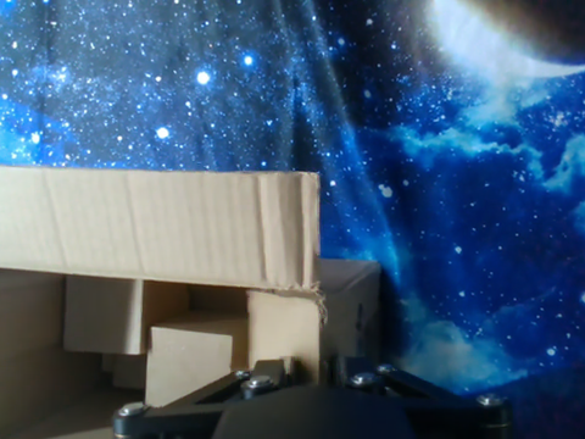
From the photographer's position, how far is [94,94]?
0.446m

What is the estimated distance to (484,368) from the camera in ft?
1.168

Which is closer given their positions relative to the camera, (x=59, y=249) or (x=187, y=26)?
(x=59, y=249)

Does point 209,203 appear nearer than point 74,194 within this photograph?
Yes

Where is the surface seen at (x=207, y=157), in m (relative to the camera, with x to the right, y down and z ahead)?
(-0.063, -0.046, 0.416)

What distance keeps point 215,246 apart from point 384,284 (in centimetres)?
18.4

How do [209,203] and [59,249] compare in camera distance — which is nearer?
[209,203]

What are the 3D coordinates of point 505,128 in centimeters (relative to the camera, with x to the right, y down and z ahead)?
(13.8, -5.9, 35.0)

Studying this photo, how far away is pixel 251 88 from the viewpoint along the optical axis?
404 mm

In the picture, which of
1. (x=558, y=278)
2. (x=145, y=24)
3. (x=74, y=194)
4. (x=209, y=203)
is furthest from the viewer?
(x=145, y=24)

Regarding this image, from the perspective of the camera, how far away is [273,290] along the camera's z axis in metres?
0.230

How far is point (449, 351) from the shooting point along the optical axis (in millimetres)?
363

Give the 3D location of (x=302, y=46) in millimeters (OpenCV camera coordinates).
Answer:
(7, -122, 389)

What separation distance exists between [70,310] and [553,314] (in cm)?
31.2

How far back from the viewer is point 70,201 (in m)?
0.270

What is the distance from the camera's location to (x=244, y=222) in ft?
0.701

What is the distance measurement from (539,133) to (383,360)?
0.595 ft

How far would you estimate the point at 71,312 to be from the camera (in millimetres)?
371

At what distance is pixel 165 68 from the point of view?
426 millimetres

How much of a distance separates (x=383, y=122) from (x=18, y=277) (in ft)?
0.820

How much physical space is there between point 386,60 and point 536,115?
0.343 feet

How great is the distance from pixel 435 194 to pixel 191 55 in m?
0.209

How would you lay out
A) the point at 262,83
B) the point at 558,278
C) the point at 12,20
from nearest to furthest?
the point at 558,278 → the point at 262,83 → the point at 12,20
